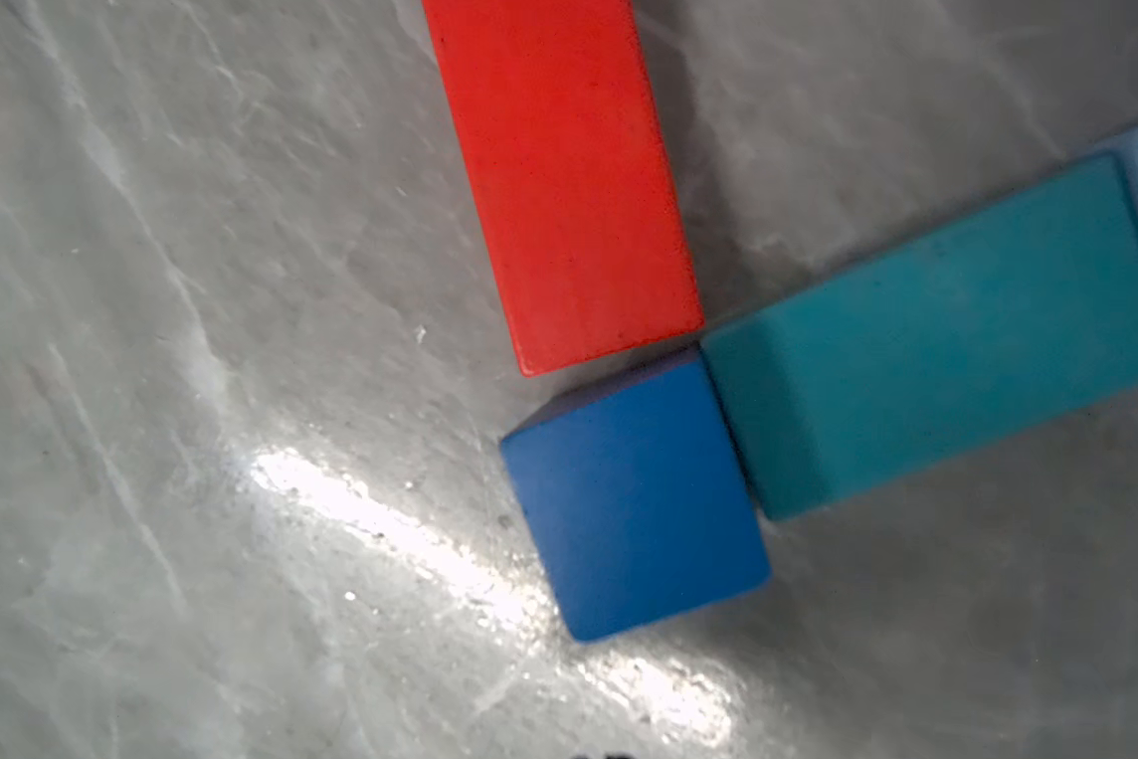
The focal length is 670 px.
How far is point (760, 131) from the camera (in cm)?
10.8
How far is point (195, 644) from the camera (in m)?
0.14
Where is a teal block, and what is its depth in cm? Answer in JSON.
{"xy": [1007, 317], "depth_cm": 9.5}
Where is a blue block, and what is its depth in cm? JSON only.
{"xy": [623, 463], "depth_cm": 8.9}
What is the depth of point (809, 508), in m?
0.10
